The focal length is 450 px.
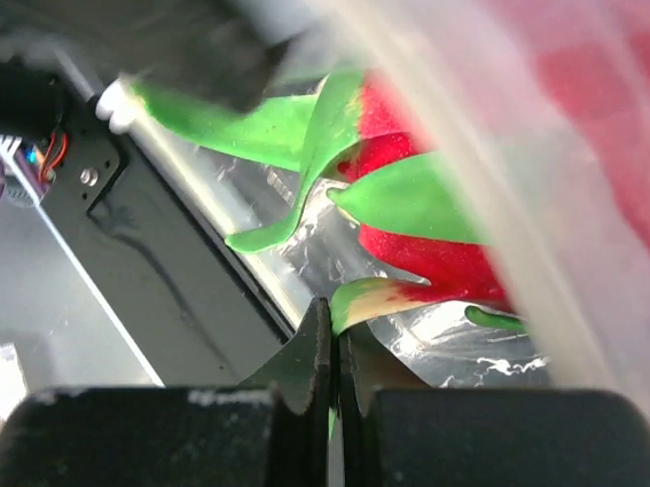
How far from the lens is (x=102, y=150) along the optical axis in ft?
1.305

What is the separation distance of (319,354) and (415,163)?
1.79 inches

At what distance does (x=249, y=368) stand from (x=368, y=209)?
286 mm

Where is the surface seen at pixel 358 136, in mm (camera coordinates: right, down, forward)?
(7, -23, 99)

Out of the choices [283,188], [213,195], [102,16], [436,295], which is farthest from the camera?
[213,195]

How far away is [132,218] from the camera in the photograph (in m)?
0.395

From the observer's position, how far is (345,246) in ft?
1.055

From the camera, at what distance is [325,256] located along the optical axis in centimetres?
32.9

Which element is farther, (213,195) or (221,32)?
(213,195)

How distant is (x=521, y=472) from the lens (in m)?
0.029

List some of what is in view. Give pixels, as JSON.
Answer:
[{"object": "bag film", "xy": [611, 201]}]

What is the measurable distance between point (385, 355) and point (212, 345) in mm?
303

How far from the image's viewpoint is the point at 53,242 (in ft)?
1.443

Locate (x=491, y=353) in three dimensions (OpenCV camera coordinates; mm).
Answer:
(108, 72, 287)

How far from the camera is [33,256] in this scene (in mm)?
453

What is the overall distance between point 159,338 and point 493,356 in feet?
0.899

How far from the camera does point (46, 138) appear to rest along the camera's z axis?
0.411m

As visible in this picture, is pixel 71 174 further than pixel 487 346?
Yes
